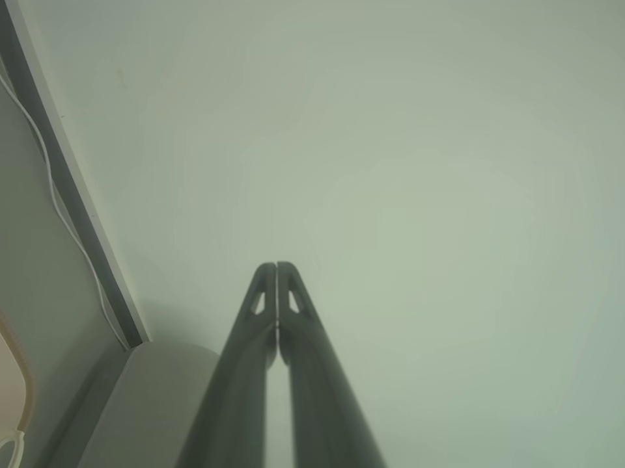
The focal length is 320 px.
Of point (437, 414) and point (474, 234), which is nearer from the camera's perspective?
point (474, 234)

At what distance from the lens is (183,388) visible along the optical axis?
0.619 meters

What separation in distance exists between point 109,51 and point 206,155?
0.234 metres

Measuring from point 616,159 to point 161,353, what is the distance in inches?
38.13

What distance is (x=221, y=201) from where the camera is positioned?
65.2cm

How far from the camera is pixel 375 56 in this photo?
0.515 meters

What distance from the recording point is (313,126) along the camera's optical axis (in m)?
0.574

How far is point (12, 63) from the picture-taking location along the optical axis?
1.597 ft

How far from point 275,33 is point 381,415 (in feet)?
3.526

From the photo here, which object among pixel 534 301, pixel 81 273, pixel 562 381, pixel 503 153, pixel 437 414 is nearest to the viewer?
pixel 503 153

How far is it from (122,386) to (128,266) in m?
0.272

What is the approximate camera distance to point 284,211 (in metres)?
0.665

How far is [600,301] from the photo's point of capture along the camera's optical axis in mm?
766

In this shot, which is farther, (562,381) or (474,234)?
(562,381)

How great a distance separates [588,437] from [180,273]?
4.288 ft

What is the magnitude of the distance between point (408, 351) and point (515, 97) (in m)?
0.636

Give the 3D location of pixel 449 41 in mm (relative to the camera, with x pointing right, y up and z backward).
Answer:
(212, 298, -504)

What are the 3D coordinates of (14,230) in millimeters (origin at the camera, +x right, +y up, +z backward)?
(-520, 5, -504)

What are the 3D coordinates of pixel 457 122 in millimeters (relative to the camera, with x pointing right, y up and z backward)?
(248, 192, -571)

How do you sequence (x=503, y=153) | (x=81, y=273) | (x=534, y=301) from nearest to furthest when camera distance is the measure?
(x=503, y=153)
(x=81, y=273)
(x=534, y=301)

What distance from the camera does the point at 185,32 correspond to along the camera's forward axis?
1.600 ft

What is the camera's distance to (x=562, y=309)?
784 mm

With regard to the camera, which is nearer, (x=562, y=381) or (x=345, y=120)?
(x=345, y=120)
